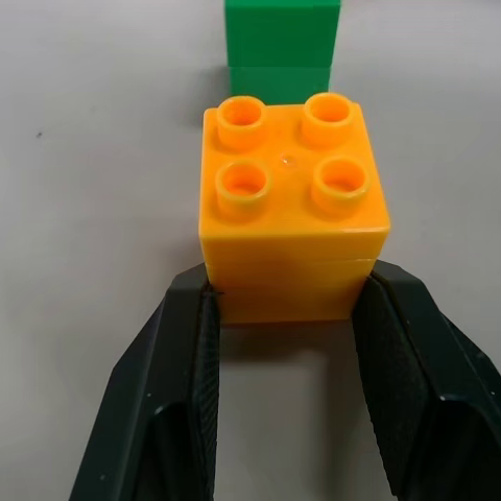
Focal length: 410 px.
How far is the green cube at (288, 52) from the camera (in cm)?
12.0
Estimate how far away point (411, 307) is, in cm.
7.3
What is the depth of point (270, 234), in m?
0.07
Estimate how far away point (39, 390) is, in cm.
8.6
